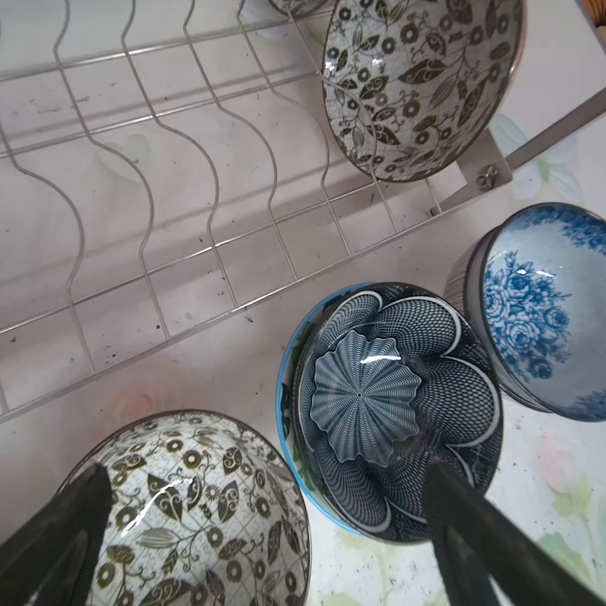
Find: distance between gripper tips and the dark blue petal bowl at (374, 404). Give it in cm. Round it. Tell me briefly.
Answer: Something like 14 cm.
What planar nudge makes the fingers point straight at the grey-striped bowl at (460, 278) (cm)? Round it. Use a full sentence.
Answer: Move 12 cm to the right and 0 cm up to align with the grey-striped bowl at (460, 278).
What movement along the gripper's own three axes takes its tips to the black-and-white floral bowl at (196, 514) (cm)? Round it. Use a full sentence.
Answer: Travel 4 cm to the left, 10 cm down and 6 cm forward.
How far in front of the tool tip does the light-blue-rimmed bowl at (283, 399) sit along the gripper's pointing direction, ignoring sideways offset (cm)? Round it. Tell me briefly.
Answer: 7 cm or so.
